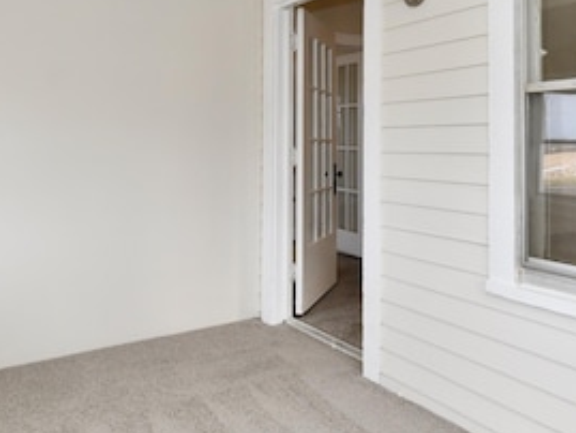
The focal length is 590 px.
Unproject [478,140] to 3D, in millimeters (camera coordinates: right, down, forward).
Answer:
(836, -342, 2545)

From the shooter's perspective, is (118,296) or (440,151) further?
(118,296)

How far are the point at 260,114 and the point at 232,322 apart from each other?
1.53 meters

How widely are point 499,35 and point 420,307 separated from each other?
4.44ft

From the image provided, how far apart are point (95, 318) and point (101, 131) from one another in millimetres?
1184

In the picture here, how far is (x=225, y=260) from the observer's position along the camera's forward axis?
14.2 ft

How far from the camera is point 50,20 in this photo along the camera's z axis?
3.50 m

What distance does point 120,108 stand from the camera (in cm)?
379

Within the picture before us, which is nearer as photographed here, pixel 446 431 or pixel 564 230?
pixel 564 230

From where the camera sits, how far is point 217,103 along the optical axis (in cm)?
416

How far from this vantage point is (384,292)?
3.21 m

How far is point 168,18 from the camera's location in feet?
12.7

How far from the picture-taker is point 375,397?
314 centimetres

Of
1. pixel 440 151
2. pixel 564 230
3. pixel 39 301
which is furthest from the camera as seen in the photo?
pixel 39 301

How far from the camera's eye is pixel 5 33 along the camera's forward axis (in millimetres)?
3380

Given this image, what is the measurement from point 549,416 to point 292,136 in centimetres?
247

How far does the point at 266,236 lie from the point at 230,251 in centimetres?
29

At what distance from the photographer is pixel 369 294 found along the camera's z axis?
3289mm

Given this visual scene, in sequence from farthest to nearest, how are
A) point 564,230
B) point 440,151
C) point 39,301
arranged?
point 39,301 > point 440,151 > point 564,230

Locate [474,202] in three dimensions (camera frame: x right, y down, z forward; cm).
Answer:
(83, -7, 261)

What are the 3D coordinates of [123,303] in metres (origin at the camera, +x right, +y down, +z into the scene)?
(-1.07, 0.54, 3.96)

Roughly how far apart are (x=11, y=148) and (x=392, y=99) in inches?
87.9
